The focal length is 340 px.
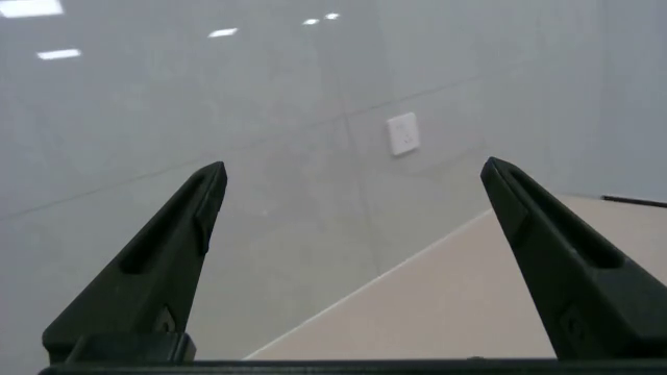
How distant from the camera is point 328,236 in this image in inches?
30.18

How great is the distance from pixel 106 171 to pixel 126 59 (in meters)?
0.174

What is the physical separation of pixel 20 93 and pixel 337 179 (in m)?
0.542

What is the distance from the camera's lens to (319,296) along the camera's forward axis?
0.766 metres

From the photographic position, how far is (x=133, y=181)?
1.786 ft

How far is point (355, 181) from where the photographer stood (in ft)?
2.609

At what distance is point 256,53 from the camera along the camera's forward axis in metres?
0.631

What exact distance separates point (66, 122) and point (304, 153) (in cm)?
39.8

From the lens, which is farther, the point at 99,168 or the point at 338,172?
the point at 338,172

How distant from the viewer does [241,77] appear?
2.037 feet

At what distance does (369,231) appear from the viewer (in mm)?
832

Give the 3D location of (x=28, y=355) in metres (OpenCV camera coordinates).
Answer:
(-0.438, 0.235, 0.487)

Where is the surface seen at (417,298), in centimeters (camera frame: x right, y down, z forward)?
(18.8, 23.8, 76.1)

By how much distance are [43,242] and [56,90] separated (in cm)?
21.8

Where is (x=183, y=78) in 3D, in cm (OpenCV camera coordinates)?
(-25.0, -19.1, 56.8)

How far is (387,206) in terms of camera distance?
0.857m

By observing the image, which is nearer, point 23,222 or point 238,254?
point 23,222

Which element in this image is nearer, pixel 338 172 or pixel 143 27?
pixel 143 27

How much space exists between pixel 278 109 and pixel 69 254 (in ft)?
1.379

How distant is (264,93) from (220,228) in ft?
0.881

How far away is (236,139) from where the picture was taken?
0.632 metres
